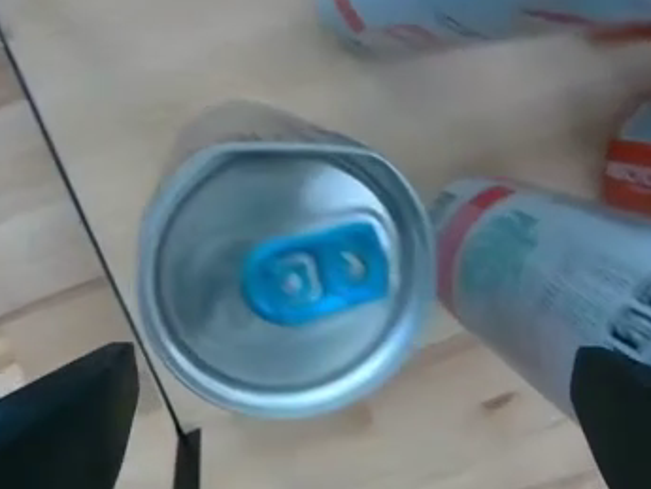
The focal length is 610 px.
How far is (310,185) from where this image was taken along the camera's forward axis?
0.328 feet

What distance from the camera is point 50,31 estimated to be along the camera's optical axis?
8.12 inches

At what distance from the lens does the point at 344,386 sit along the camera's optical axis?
10.9 cm

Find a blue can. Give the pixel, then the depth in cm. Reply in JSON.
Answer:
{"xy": [282, 278], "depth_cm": 10.0}

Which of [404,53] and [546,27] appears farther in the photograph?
[404,53]

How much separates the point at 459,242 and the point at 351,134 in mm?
61

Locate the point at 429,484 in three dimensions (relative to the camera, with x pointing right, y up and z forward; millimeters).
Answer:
(57, -132, 334)

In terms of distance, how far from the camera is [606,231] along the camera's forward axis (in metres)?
0.154

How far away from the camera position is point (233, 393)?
0.344 ft

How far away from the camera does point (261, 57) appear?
0.728 ft

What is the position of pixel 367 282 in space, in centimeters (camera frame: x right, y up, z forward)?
(0.7, -0.6, 10.2)

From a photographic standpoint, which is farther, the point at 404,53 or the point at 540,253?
the point at 404,53

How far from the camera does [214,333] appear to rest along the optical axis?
0.103 m

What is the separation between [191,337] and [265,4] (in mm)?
153

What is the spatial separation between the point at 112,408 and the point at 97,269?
191mm

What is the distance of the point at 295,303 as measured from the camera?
100 millimetres

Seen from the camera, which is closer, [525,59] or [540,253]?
[540,253]

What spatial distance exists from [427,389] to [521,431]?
0.065 metres
